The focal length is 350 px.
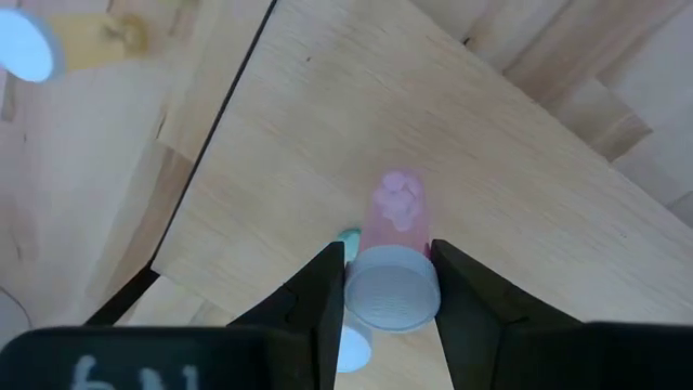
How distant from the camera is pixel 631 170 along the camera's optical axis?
18.4cm

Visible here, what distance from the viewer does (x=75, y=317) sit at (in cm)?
32.9

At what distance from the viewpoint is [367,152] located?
0.158 metres

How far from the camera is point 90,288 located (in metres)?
0.304

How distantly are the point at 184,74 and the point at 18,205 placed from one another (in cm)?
19.0

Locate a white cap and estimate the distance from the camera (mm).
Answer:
(392, 290), 88 mm

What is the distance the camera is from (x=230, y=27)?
0.182 meters

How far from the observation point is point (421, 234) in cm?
10.6

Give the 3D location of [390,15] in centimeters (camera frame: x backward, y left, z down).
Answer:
(-13.0, -1.5, -6.7)

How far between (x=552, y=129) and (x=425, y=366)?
0.160 meters

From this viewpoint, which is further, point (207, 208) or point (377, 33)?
point (207, 208)

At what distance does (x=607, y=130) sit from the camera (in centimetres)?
17.6

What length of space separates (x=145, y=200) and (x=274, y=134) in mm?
143

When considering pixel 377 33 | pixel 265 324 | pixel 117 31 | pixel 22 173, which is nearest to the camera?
pixel 265 324

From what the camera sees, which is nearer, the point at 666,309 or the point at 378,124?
the point at 378,124

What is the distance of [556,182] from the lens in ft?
0.493

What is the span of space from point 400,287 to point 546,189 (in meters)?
0.101

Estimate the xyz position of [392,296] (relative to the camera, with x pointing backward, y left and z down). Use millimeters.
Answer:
(-89, -11, 25)
